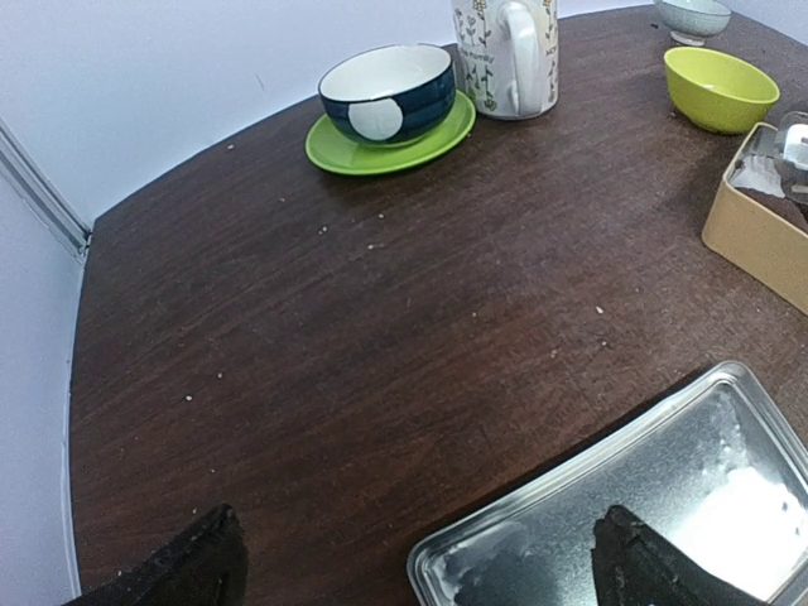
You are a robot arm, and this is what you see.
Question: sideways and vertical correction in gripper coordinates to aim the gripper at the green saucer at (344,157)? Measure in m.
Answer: left 0.063 m / up 0.069 m

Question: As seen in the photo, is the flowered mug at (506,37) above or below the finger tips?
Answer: above

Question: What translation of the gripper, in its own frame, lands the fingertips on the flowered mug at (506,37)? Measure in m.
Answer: right 0.065 m / up 0.167 m / forward 0.267 m

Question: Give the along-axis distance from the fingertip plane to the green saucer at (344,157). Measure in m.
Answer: approximately 0.292 m

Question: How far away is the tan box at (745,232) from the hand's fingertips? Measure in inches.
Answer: approximately 9.6 in

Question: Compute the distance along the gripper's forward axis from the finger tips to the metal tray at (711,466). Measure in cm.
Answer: approximately 5.4 cm

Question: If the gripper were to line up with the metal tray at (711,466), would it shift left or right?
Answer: right

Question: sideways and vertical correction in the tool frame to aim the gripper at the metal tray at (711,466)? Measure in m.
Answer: right 0.139 m / down 0.045 m

